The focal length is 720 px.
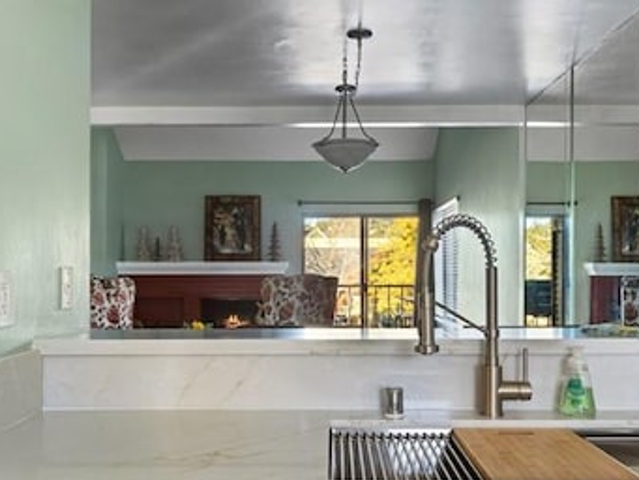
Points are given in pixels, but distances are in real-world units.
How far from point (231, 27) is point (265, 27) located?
0.52ft

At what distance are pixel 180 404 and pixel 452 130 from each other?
6050 millimetres

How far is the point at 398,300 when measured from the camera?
8.28 metres

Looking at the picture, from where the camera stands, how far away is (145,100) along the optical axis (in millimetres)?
5196

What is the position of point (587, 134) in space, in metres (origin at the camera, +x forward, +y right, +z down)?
(3.64, 1.36, -0.54)

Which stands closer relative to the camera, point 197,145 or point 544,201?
point 544,201

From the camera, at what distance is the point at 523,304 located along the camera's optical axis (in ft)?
14.6

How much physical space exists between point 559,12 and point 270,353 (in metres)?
2.30

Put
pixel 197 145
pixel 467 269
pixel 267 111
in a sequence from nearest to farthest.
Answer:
pixel 267 111 < pixel 467 269 < pixel 197 145

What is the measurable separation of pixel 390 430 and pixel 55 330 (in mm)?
821

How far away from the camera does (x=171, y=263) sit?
7.76 meters

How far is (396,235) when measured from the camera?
27.1 ft

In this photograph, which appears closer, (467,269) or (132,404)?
(132,404)

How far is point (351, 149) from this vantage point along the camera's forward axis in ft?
14.0

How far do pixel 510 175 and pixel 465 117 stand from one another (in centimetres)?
57

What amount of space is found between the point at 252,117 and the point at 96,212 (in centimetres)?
265

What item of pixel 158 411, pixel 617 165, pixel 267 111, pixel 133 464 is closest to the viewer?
pixel 133 464

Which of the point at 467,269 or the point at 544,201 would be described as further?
the point at 467,269

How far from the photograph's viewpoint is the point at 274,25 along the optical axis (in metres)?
3.42

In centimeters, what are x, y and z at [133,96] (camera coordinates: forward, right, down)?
(510, -130, -100)

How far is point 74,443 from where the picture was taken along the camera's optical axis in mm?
1328

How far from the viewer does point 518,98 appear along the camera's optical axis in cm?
508

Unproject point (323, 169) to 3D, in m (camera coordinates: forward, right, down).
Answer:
(8.04, 0.05, -0.78)
